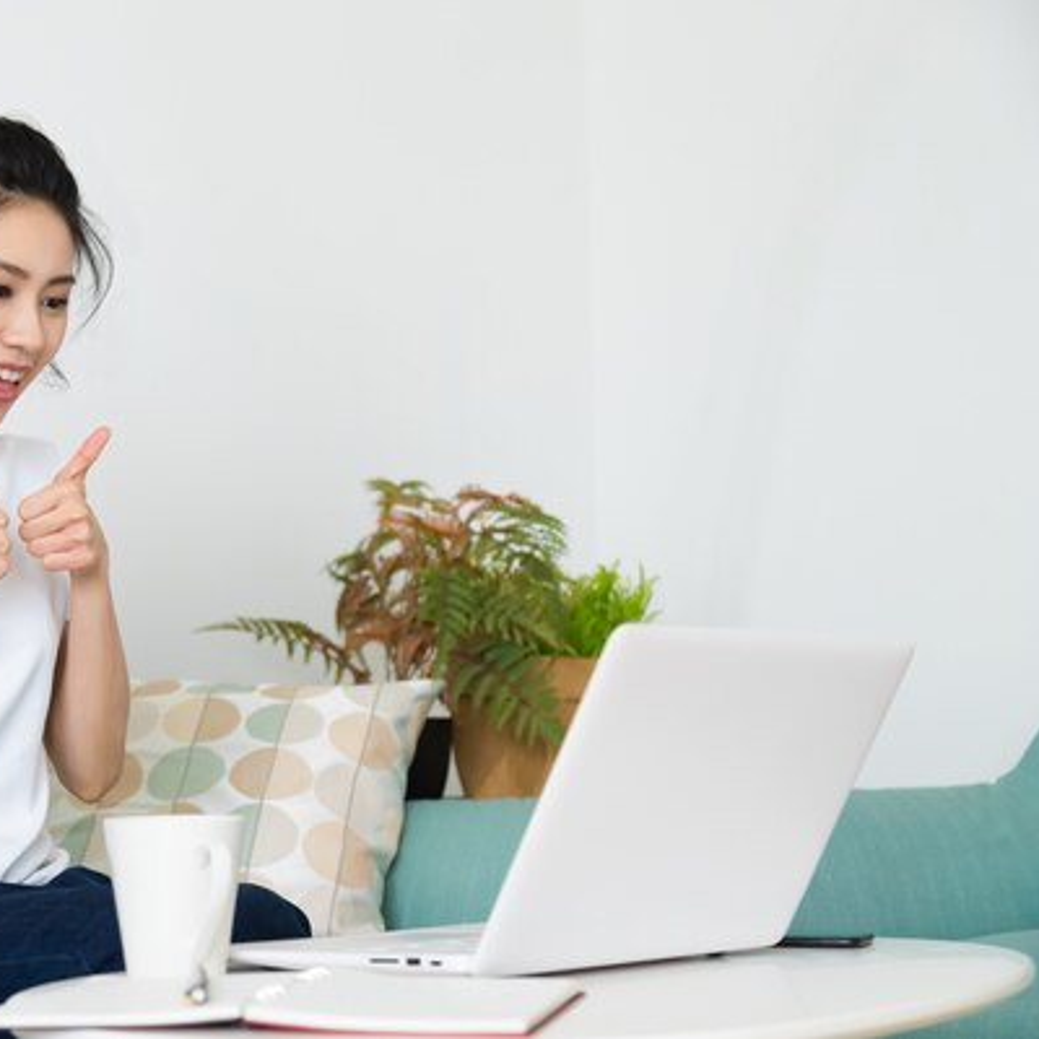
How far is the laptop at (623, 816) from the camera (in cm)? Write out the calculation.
Opposite edges: (236, 960), (908, 650)
True span ≈ 40.8 cm
Span in the image = sqrt((908 - 236)^2 + (960 - 650)^2) = 740 px
Focal length ≈ 2090 px
Depth = focal length * true span / span in the image = 2090 * 40.8 / 740 = 115.2 cm
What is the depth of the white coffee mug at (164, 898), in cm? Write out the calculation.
Opposite edges: (172, 813), (172, 981)
True span ≈ 8.6 cm
Span in the image = 981 - 813 = 168 px
Depth = focal length * true span / span in the image = 2090 * 8.6 / 168 = 107.0 cm
